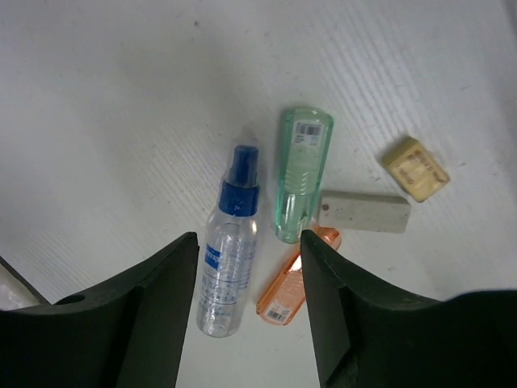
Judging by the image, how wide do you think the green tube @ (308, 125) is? approx. 0.024 m
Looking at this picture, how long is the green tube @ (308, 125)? approx. 0.084 m
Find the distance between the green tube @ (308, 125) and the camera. approx. 0.174 m
